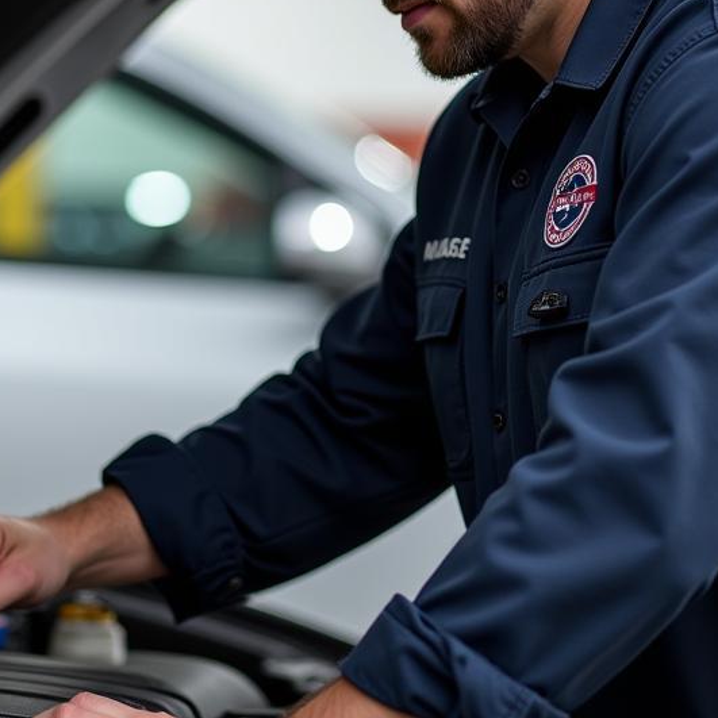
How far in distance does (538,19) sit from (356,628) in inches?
78.4

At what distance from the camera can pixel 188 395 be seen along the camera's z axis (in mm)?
3439

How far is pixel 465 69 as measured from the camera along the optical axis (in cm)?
152

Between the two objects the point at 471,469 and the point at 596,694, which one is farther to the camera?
the point at 471,469

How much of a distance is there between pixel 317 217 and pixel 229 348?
1.06 feet

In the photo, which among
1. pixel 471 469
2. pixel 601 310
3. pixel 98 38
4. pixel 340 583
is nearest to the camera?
pixel 601 310

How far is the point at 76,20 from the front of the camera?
2.00 meters

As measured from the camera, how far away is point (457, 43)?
150 cm

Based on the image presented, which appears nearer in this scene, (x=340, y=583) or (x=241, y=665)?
(x=241, y=665)

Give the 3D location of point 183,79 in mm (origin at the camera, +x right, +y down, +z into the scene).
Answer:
(-365, -581, 3616)

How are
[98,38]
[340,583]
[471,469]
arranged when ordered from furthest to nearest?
[340,583] > [98,38] > [471,469]

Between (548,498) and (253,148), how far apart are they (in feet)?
8.31

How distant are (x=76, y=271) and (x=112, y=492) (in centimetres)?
203

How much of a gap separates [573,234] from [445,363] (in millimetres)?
294

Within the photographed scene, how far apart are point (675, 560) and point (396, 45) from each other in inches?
388

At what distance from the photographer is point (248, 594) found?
6.07 feet

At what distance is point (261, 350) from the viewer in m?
3.53

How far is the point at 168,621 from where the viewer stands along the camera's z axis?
7.22ft

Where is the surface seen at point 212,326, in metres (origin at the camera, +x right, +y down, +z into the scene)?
(-0.30, -0.07, 3.62)

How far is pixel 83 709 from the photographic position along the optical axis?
4.12 feet

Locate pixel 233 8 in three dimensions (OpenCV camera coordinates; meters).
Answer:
(-0.78, -2.17, 10.75)

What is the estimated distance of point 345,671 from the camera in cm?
119

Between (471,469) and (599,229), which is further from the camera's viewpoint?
(471,469)
